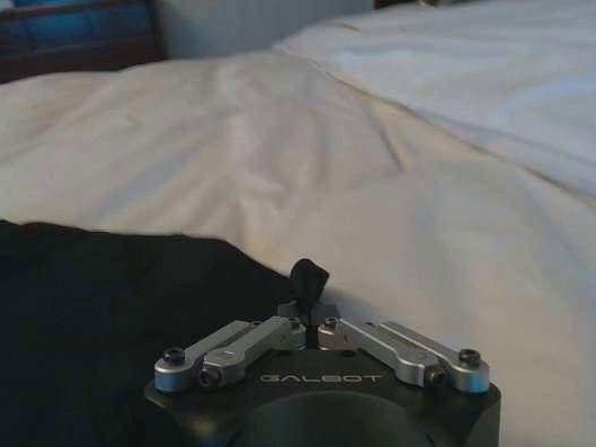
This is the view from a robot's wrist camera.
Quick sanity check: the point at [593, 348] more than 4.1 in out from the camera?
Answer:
yes
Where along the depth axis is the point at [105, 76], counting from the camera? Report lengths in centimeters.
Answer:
122.8 cm
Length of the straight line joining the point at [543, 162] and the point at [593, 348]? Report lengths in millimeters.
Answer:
196 mm
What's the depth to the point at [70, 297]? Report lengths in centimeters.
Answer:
27.9 cm
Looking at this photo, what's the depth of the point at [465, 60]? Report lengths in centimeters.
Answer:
49.2 cm
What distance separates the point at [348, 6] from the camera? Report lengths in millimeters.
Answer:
3275 mm
